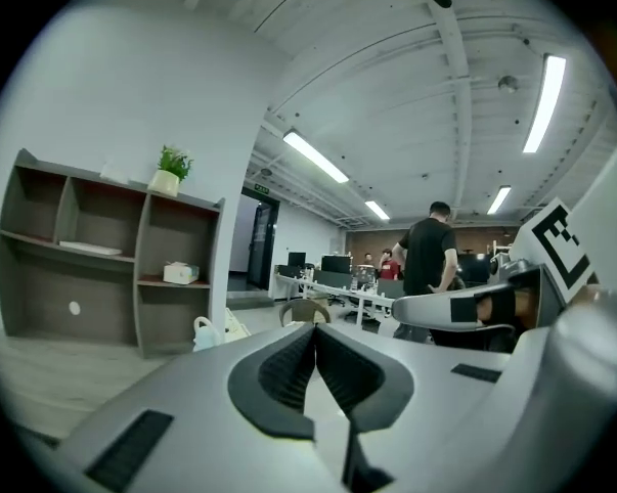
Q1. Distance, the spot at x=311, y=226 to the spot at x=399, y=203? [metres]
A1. 2.48

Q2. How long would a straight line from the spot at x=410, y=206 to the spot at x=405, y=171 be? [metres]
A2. 1.54

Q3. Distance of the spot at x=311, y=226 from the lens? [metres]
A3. 4.57

